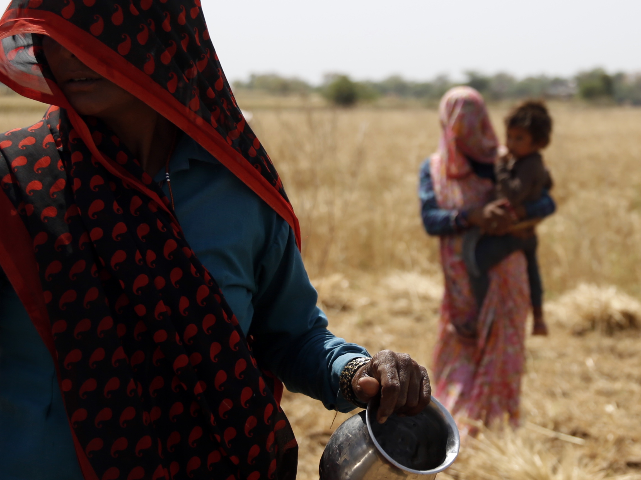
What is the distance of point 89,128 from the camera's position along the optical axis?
1.36m

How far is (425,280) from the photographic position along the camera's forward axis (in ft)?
25.3

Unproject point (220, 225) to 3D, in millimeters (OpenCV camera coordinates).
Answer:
(-164, -23, 1462)

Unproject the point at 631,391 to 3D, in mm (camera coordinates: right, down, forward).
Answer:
(1852, 906, 5344)

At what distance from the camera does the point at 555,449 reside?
453 cm

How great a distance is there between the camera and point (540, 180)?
174 inches

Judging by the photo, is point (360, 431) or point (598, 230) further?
point (598, 230)

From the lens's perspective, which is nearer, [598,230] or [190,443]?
[190,443]

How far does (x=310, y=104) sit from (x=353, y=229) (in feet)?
4.88

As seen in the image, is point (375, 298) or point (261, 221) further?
point (375, 298)

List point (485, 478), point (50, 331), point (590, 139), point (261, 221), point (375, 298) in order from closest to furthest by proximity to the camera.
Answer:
point (50, 331) < point (261, 221) < point (485, 478) < point (375, 298) < point (590, 139)

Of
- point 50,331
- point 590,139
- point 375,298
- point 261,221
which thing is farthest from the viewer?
point 590,139

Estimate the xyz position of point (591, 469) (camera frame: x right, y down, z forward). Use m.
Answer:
(1.21, 1.03, 3.98)

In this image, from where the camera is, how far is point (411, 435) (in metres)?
1.56

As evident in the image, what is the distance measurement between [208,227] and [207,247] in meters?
0.04

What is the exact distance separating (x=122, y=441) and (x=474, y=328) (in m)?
3.42

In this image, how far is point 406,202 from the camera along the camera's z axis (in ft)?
35.7

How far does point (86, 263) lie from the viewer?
1.28 meters

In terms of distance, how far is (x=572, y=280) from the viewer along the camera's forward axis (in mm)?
7849

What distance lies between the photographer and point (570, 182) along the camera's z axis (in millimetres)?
13471

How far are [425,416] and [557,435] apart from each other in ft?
10.9

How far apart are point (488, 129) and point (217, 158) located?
11.0 feet

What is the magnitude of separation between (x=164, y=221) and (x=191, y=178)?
0.48ft
